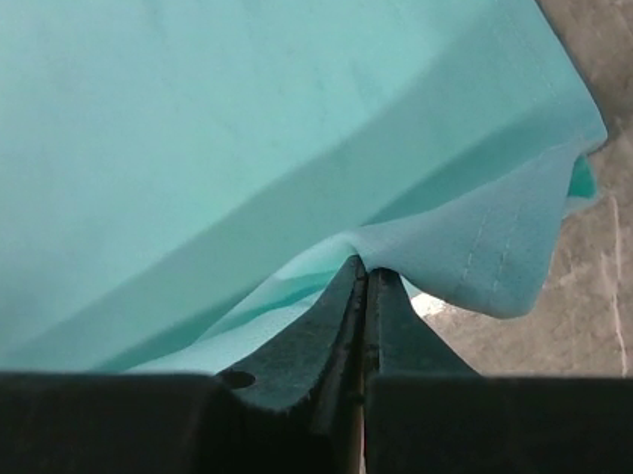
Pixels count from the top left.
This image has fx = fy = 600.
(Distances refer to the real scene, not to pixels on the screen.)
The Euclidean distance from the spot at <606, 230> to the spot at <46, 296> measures 10.7 inches.
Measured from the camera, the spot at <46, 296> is 12.7 inches away.
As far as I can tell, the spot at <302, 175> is 9.6 inches from the camera.
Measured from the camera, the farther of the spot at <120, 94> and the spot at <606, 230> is the spot at <120, 94>.
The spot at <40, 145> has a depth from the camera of 11.4 inches.
